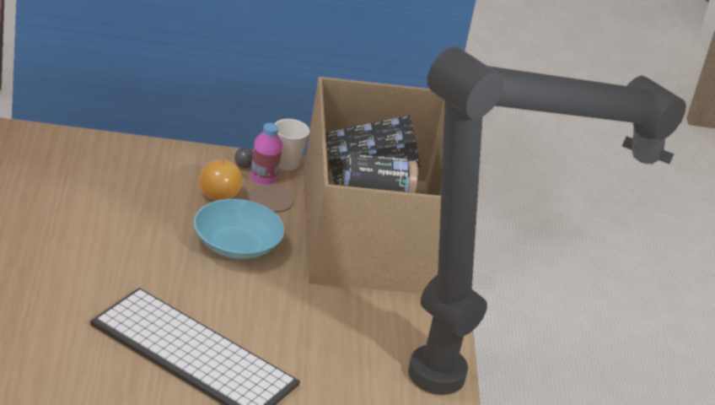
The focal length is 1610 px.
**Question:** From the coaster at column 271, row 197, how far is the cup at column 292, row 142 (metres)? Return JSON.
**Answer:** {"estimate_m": 0.13}

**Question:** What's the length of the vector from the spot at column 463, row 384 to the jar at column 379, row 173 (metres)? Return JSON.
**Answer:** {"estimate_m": 0.43}

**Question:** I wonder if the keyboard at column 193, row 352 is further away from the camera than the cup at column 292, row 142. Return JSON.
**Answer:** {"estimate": false}

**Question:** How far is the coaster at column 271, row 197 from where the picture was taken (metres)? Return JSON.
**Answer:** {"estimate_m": 3.18}

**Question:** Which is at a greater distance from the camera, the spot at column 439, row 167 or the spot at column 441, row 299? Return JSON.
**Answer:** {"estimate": "spot at column 439, row 167"}

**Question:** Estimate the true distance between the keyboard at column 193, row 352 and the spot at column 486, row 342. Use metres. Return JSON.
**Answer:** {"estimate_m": 1.37}

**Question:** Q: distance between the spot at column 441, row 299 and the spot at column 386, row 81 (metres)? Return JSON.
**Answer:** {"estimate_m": 1.01}

